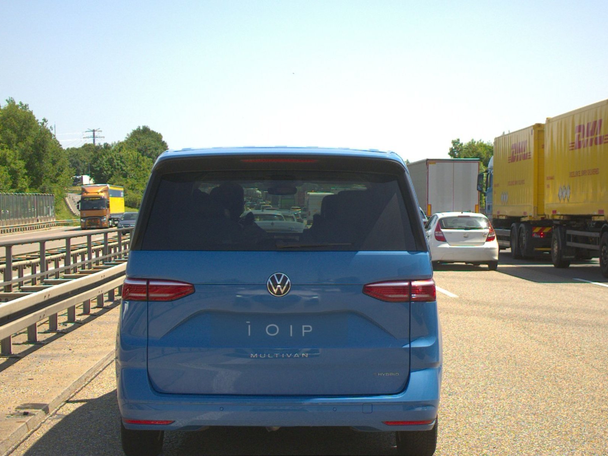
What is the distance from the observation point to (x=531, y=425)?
372 inches

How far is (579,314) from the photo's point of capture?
64.4 feet

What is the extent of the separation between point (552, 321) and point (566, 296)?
209 inches

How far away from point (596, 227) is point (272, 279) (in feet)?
92.2

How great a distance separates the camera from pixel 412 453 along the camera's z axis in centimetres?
715

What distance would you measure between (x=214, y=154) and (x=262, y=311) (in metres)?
0.98

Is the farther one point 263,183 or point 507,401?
point 507,401

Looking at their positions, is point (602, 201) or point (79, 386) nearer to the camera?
point (79, 386)

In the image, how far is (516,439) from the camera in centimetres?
869

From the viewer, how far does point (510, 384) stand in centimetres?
1150

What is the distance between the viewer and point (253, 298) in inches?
278

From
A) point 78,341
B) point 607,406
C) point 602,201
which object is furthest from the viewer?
point 602,201

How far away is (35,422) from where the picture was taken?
28.8 ft

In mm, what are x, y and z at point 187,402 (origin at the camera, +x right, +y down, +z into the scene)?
(-630, 940, 7042)

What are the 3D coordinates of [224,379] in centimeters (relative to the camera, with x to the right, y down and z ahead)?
(-43, 82, 708)

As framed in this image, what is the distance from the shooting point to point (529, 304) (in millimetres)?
21454

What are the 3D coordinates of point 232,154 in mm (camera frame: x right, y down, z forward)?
(-406, -415, 7407)

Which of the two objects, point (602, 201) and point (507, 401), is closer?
point (507, 401)

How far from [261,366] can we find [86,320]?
994 cm

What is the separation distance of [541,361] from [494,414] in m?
3.65

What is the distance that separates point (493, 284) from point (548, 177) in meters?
10.7

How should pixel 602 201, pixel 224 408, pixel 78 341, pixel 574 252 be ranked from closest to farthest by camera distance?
1. pixel 224 408
2. pixel 78 341
3. pixel 602 201
4. pixel 574 252

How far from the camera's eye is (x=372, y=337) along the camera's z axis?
7130 millimetres
